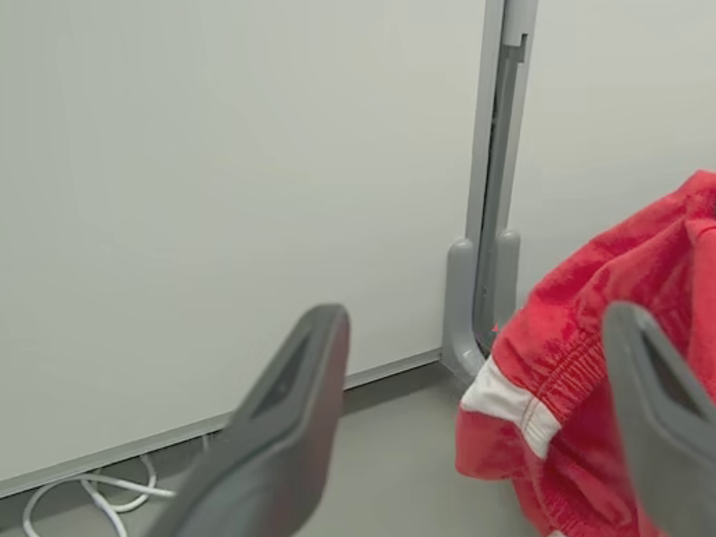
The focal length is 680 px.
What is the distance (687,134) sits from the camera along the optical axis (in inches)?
38.33

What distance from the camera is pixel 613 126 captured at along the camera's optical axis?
2.994 ft

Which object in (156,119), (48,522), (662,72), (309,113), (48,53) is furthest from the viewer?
(662,72)

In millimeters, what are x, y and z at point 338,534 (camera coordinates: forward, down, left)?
(759, 294, 19)

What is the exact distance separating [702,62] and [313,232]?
0.626 metres

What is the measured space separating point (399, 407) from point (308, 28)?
520 mm

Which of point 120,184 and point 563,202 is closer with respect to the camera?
point 120,184

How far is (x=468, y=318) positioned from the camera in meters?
0.940

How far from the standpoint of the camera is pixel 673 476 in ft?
0.226

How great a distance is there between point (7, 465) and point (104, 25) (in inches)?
17.30

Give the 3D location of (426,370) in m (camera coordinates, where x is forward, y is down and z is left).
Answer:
(1.036, 0.157, -0.108)

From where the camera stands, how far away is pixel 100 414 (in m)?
0.764

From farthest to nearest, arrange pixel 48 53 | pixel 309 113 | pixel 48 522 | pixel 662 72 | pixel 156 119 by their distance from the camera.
1. pixel 662 72
2. pixel 48 522
3. pixel 309 113
4. pixel 156 119
5. pixel 48 53

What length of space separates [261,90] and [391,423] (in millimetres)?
472

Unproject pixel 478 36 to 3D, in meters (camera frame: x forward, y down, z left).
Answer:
(0.773, -0.269, -0.139)

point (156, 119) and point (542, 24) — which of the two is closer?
point (156, 119)

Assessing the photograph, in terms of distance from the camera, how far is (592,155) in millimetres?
922

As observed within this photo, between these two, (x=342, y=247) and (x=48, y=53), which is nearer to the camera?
(x=48, y=53)

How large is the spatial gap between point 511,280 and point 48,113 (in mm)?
594

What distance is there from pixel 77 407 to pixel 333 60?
1.441ft

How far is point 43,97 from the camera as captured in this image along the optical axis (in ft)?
2.036

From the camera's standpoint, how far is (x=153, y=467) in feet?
2.823

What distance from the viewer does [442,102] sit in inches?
31.08
